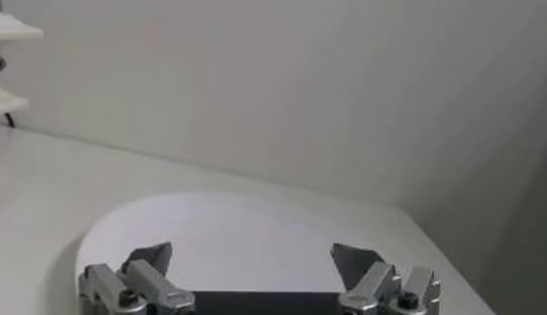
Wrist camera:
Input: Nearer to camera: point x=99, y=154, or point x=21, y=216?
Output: point x=21, y=216
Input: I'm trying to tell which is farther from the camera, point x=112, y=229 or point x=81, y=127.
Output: point x=81, y=127
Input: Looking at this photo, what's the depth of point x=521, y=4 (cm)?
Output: 62.6cm
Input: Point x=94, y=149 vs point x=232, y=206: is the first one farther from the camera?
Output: yes
